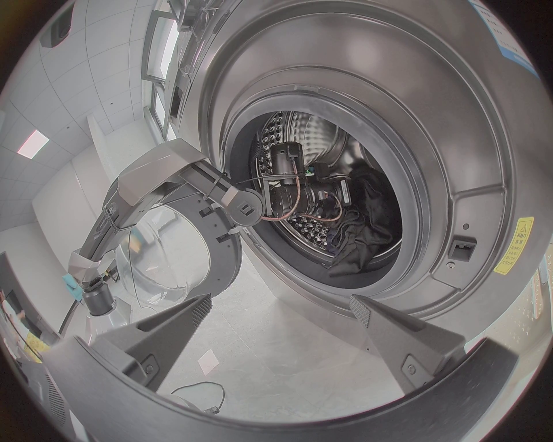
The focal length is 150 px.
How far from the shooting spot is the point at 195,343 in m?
0.528

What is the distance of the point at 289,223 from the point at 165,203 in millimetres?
318

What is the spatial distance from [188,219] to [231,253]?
13.5 centimetres

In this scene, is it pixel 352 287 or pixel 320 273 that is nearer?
pixel 352 287

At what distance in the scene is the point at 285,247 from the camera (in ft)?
1.171

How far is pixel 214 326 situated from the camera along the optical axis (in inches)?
23.39

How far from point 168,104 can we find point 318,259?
0.500m

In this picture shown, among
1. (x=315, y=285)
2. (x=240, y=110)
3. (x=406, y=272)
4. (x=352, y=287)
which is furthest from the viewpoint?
(x=315, y=285)

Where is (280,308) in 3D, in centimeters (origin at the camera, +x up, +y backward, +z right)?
(-38.0, -58.5, 1.6)

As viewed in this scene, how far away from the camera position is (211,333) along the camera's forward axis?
563 millimetres

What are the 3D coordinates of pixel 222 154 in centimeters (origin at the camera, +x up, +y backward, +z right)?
(11.0, -22.7, -9.0)

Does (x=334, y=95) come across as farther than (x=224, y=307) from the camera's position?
No

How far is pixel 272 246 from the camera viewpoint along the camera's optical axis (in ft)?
1.136

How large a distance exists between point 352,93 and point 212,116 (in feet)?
0.679

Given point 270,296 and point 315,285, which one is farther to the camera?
point 270,296

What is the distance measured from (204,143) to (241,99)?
15.7 centimetres

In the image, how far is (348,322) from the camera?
0.881 ft

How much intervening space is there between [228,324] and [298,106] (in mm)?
795

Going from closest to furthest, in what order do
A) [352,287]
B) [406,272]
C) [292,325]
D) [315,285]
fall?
1. [406,272]
2. [352,287]
3. [315,285]
4. [292,325]

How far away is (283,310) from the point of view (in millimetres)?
570

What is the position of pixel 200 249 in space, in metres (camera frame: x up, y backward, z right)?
(-0.074, -0.351, -0.193)

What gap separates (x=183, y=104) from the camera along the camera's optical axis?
21.4cm

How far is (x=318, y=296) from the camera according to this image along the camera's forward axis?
11.93 inches
